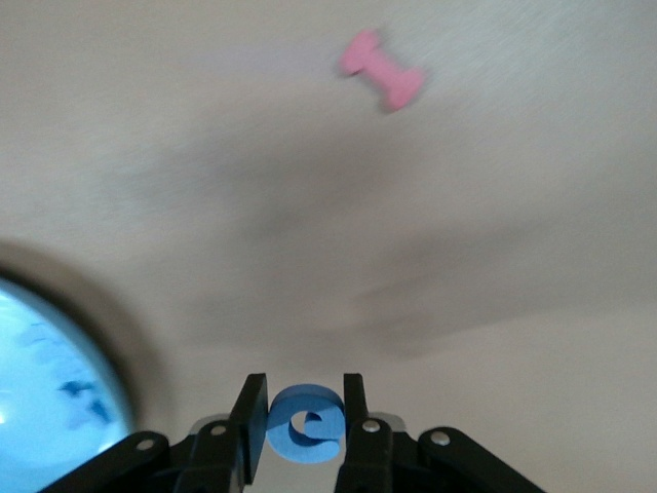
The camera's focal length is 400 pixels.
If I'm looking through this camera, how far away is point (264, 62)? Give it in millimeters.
166 millimeters.
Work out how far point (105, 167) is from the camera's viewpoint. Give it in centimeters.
19.1 centimeters.
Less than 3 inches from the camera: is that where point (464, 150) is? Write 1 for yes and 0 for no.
0
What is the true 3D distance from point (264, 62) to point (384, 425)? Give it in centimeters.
14.6 centimeters.
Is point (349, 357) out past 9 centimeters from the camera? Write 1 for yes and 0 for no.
1
